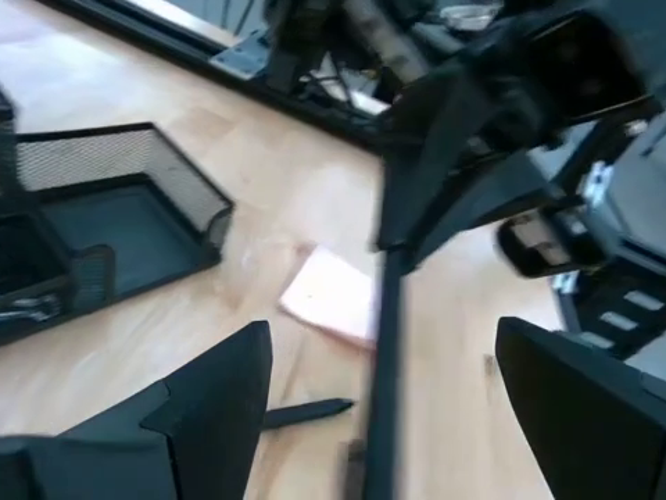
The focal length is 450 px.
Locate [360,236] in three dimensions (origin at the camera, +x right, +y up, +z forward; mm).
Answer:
(25, 12, 407)

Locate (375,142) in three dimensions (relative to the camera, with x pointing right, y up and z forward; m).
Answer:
(0.050, 0.126, 0.530)

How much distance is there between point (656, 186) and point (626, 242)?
14.068ft

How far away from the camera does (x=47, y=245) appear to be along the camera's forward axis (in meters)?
0.232

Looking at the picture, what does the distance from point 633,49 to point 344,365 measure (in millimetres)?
225

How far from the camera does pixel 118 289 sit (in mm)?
269

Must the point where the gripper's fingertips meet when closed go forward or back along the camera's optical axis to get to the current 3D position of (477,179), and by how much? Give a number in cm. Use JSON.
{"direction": "forward", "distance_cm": 8.4}

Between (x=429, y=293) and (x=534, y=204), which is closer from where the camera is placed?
(x=534, y=204)

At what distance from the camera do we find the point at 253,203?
1.272ft

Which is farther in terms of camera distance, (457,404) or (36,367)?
(457,404)

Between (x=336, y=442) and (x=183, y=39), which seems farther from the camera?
(x=183, y=39)

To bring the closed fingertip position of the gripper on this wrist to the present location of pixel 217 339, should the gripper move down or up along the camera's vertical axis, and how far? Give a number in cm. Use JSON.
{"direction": "down", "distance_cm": 3.5}

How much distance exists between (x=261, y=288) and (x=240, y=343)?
231 mm

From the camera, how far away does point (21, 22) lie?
1.534ft

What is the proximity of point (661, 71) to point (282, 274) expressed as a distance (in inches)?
9.84

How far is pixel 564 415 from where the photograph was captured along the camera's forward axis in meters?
0.079

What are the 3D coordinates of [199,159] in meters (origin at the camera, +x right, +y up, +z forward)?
(-0.121, 0.082, 0.408)

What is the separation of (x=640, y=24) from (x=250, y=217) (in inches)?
11.13

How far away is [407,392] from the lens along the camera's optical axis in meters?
0.297

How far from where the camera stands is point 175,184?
0.329m

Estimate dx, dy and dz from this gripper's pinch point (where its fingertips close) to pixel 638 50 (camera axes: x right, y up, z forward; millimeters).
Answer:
(103, 95, 56)

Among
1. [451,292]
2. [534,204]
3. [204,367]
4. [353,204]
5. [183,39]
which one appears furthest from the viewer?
[183,39]

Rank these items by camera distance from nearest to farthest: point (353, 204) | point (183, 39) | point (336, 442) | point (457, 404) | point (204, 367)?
point (204, 367) → point (336, 442) → point (457, 404) → point (353, 204) → point (183, 39)

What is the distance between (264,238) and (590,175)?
37.3 centimetres

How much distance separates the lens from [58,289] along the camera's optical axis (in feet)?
0.747

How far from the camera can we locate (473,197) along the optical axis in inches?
7.51

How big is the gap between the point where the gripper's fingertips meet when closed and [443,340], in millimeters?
254
